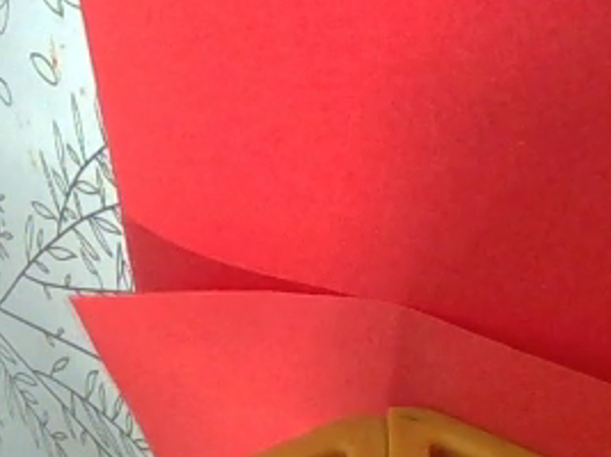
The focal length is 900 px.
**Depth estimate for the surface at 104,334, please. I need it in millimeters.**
That's 134 mm.

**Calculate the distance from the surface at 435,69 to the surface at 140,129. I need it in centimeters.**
Estimated: 5 cm.

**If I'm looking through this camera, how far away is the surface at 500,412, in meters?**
The surface at 500,412 sits about 0.08 m away.

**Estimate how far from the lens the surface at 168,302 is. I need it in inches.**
Close to 5 in.

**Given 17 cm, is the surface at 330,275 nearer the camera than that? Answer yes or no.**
Yes.

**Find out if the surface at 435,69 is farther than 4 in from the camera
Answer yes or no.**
No.

